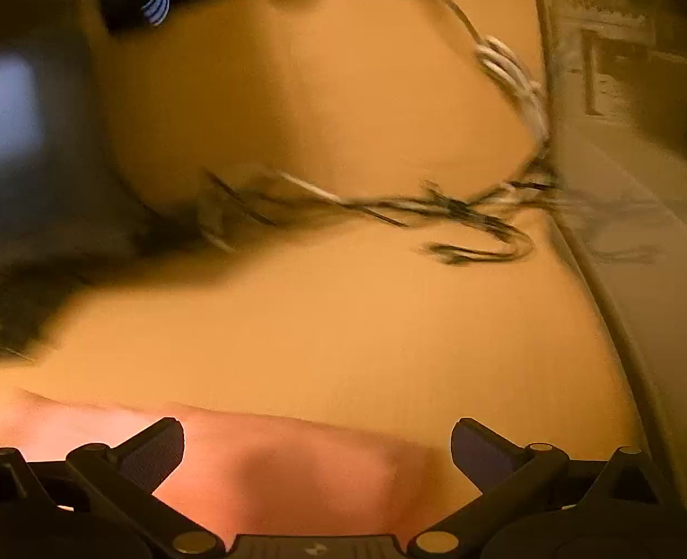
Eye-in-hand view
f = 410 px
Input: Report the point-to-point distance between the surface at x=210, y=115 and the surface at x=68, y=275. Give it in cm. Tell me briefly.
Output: 27cm or so.
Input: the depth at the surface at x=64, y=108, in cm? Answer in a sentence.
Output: I'd estimate 28cm.
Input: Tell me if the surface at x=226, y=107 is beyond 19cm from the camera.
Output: yep
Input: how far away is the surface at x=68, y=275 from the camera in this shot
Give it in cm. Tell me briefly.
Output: 45cm, roughly.
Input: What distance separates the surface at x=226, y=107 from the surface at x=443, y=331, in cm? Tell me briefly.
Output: Somewhere around 36cm.
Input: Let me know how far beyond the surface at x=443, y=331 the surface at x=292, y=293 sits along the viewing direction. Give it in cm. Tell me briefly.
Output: Around 8cm deeper.
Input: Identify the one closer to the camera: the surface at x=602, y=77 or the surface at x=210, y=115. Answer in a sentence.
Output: The surface at x=602, y=77 is closest.
